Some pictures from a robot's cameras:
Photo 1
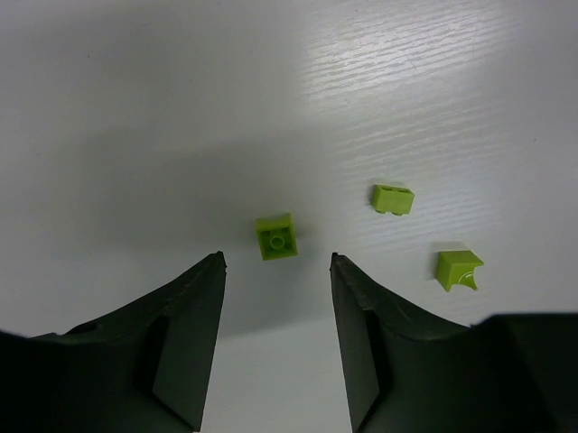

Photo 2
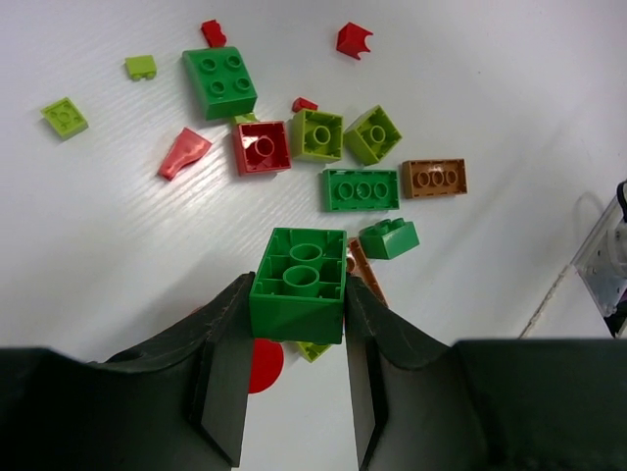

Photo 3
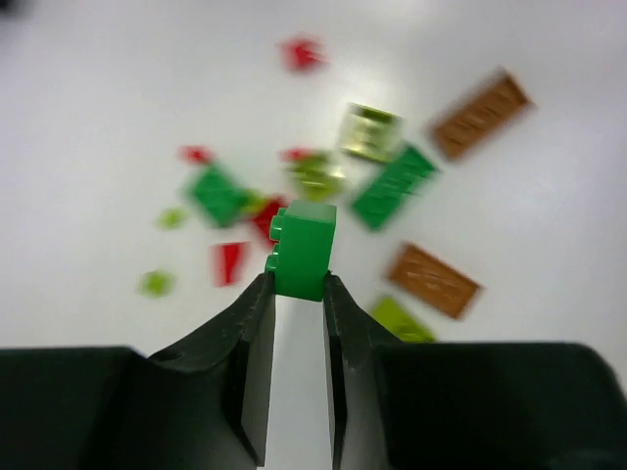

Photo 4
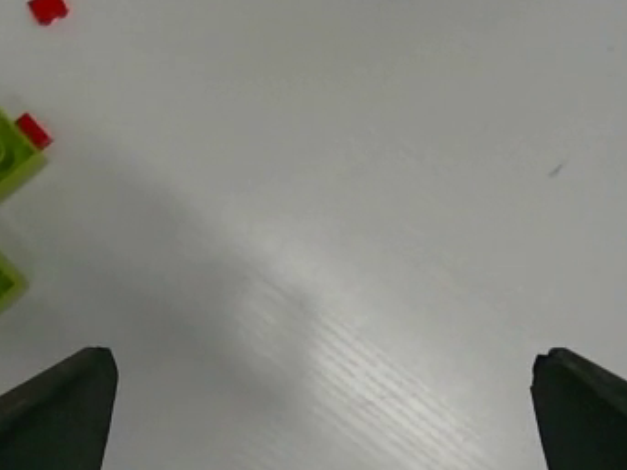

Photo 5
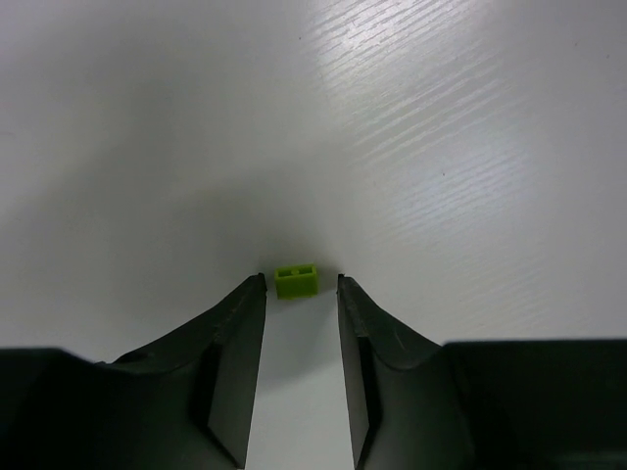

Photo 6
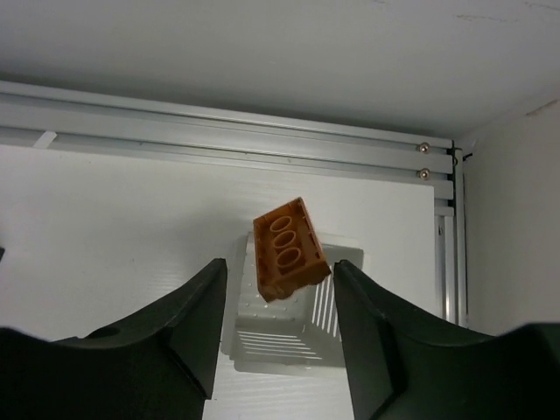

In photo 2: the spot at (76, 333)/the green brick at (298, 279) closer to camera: the green brick at (298, 279)
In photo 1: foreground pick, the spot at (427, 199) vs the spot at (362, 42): the spot at (362, 42)
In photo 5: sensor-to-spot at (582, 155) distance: 14.2 cm
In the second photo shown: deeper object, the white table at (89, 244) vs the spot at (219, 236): the spot at (219, 236)
